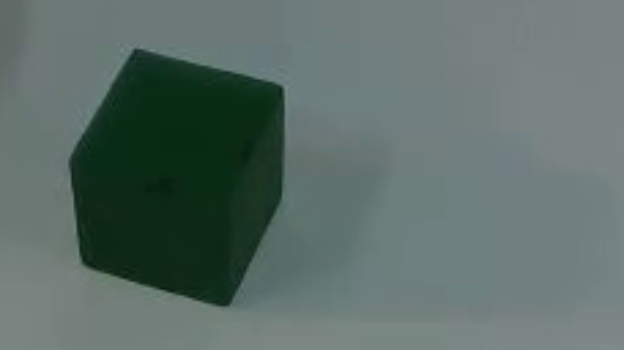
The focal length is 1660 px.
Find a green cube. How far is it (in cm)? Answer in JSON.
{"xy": [176, 165], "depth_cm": 46.4}
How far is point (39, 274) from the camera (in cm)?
50.4
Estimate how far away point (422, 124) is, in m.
0.542
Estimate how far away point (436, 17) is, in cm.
57.4
